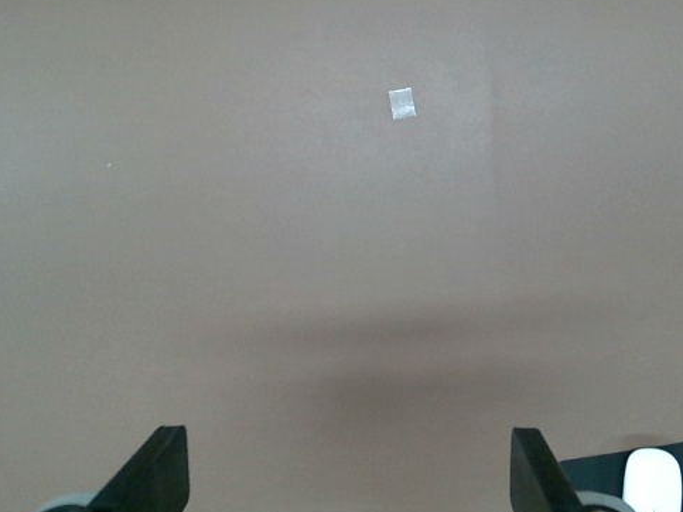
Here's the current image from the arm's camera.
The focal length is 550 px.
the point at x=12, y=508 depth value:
67.5 cm
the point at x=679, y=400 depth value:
55.7 cm
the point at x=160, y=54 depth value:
59.0 cm
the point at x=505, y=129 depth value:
55.1 cm
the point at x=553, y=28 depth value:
53.2 cm
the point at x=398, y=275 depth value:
58.3 cm
